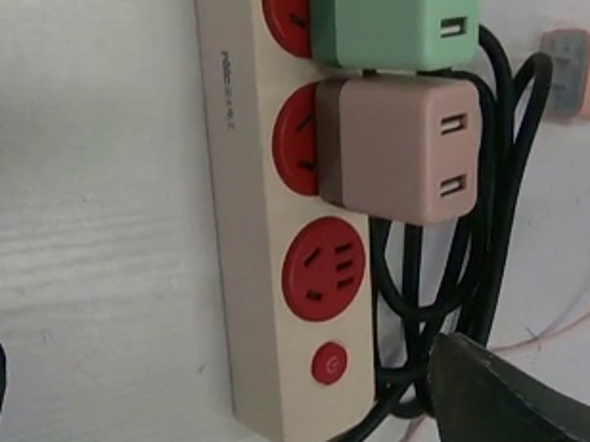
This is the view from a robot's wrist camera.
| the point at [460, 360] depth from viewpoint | 0.129 metres |
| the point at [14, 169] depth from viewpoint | 0.210 metres |
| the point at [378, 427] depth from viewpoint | 0.337 metres |
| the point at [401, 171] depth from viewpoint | 0.215 metres |
